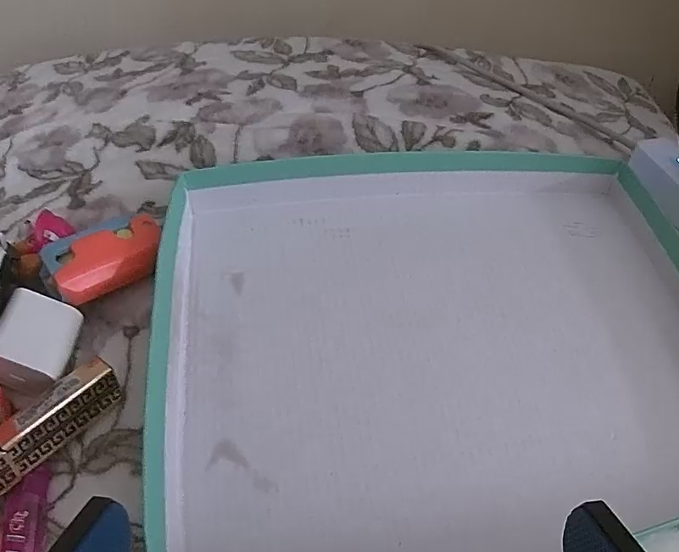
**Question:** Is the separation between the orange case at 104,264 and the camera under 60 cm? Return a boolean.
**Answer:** True

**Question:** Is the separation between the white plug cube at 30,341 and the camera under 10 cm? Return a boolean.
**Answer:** False

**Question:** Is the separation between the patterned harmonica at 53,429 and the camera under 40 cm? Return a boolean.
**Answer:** True

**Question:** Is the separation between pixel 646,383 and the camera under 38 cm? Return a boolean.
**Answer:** True

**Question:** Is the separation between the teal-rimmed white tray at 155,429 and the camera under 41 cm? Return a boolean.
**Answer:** True

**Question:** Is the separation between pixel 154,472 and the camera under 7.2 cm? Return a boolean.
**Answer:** False

